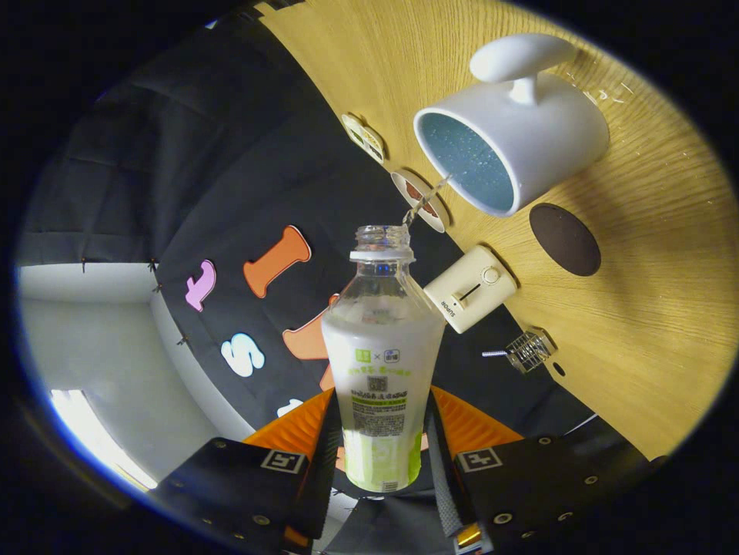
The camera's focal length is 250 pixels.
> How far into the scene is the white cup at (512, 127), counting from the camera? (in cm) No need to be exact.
6 cm
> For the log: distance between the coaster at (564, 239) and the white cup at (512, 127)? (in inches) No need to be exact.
7 in
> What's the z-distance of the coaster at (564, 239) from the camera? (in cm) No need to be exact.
18 cm
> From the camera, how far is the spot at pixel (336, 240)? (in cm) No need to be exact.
77 cm
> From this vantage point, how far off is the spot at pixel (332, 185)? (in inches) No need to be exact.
31 in
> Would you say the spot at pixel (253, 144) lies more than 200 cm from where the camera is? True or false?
false
